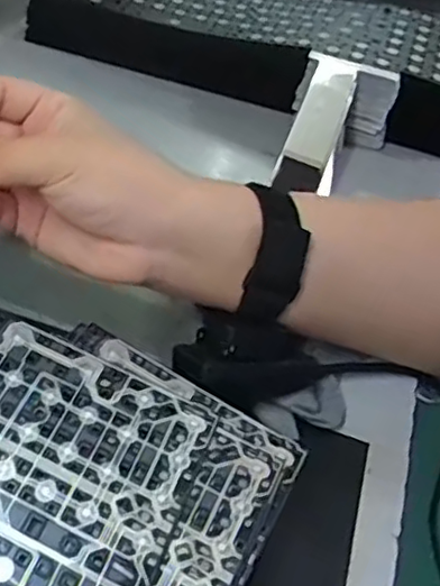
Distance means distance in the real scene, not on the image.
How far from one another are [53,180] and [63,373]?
88mm

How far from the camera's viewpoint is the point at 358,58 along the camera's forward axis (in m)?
0.54

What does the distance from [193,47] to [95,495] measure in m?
0.40

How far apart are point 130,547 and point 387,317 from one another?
18.4 cm

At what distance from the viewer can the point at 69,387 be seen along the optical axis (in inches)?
12.63

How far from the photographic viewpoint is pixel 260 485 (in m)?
0.32

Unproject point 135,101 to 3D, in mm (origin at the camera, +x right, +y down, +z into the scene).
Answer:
(-70, -158, 570)

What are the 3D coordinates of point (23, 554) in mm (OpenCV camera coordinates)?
(-76, 100, 277)

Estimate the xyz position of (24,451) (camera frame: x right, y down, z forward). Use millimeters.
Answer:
(-83, 67, 299)

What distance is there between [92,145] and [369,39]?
34.5 cm

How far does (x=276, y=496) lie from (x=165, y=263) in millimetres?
114

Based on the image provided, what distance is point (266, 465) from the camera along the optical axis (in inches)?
12.68

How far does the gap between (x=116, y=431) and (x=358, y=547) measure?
0.430 feet

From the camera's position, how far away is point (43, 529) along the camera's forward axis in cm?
28.4

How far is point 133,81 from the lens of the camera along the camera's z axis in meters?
0.59

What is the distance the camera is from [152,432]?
31.9 centimetres

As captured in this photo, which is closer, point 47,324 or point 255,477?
point 255,477

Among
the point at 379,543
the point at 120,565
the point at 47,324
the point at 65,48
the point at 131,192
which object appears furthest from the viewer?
the point at 65,48

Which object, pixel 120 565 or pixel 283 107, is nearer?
pixel 120 565

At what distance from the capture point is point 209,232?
33.3 centimetres

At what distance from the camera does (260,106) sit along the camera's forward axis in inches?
23.12

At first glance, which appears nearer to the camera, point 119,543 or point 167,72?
point 119,543

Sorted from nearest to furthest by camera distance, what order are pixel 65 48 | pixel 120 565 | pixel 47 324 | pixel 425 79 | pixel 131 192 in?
pixel 120 565 < pixel 131 192 < pixel 47 324 < pixel 425 79 < pixel 65 48
